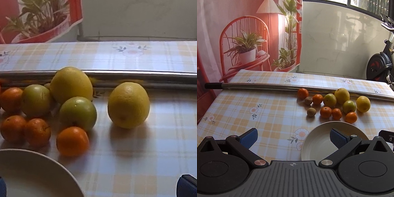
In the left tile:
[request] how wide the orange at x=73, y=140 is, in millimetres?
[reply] 39 millimetres.
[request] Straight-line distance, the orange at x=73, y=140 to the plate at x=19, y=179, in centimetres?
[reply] 7.7 centimetres.
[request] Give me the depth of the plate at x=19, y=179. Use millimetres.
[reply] 290 millimetres.
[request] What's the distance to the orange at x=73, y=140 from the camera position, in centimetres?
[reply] 30.0 centimetres.
